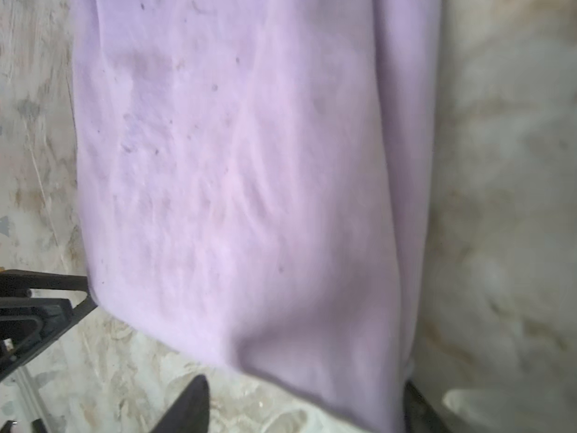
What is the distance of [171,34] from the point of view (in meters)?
0.115

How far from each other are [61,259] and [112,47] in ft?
0.883

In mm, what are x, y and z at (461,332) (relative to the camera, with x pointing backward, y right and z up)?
(-81, 46, -29)

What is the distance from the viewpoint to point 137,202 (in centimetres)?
14.3

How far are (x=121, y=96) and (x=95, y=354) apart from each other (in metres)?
0.238

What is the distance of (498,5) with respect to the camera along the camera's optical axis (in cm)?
6.9

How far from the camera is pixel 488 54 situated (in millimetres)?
71

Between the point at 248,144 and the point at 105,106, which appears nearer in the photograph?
the point at 248,144

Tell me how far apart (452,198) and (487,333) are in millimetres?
33

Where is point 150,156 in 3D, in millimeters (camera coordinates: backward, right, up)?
(-132, -57, 24)

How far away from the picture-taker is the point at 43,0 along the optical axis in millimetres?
301

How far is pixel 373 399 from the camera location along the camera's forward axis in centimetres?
8.4

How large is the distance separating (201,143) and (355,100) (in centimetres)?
5.8

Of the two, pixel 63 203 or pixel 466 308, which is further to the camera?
pixel 63 203

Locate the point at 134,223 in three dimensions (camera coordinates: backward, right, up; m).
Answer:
(-0.148, -0.071, -0.003)

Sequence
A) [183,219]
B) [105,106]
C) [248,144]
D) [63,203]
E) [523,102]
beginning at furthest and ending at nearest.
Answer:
[63,203]
[105,106]
[183,219]
[248,144]
[523,102]

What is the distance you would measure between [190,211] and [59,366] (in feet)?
1.246

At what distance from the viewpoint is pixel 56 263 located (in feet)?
1.130

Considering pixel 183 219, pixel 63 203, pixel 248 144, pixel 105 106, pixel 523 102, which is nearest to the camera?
pixel 523 102

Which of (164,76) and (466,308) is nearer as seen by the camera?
(466,308)

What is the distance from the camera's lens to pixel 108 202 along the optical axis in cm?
16.6

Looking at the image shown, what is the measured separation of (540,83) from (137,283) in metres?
0.166

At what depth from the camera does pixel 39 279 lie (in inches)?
9.18
